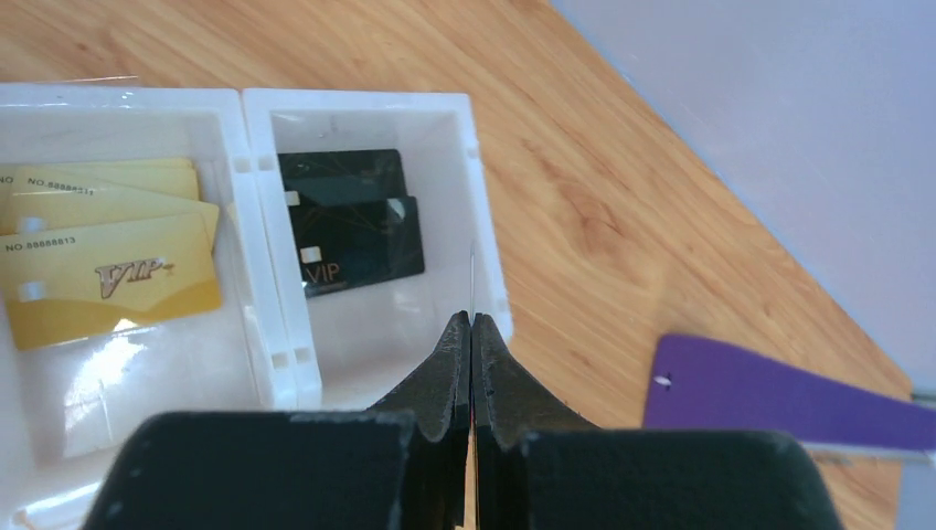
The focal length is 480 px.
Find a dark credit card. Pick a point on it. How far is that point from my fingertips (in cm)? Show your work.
Where the fingertips would meet: pixel (472, 325), depth ~ 14.9 cm
Dark credit card: pixel (359, 240), depth ~ 31.0 cm
Forward = object depth - fingertip depth = 31.0 - 14.9 = 16.1 cm
Right of the fingertips ~ -7.5 cm
Down from the fingertips ~ -3.7 cm
Total distance = sqrt(forward**2 + right**2 + down**2) = sqrt(16.1**2 + (-7.5)**2 + (-3.7)**2) = 18.1 cm
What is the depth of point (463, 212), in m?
0.282
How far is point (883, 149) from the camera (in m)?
0.407
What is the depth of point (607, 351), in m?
0.419
